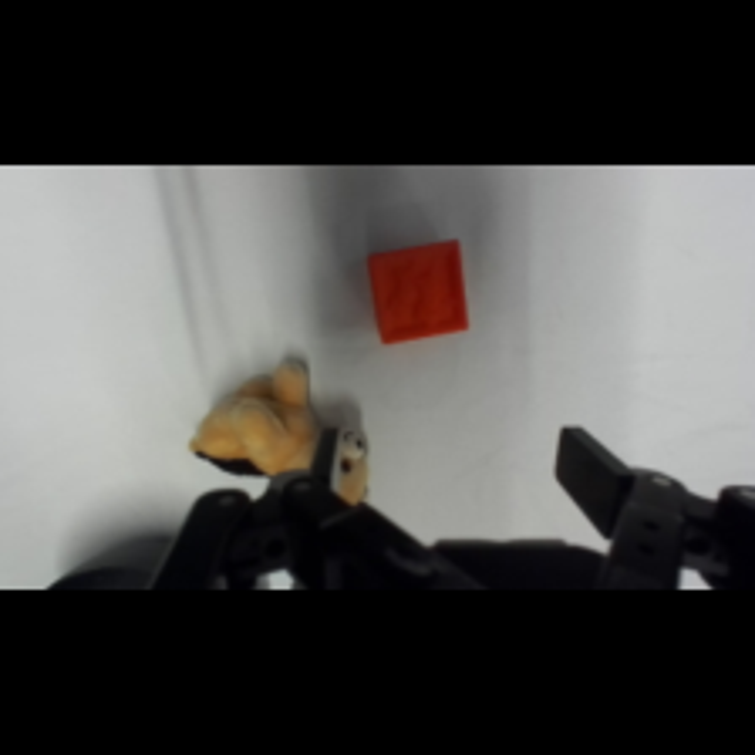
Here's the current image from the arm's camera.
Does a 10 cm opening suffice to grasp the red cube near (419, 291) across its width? yep
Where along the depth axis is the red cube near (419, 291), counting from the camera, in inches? 9.8 in
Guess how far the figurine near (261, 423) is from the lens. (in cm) 24.7 cm
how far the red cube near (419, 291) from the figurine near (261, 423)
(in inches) 4.9 in
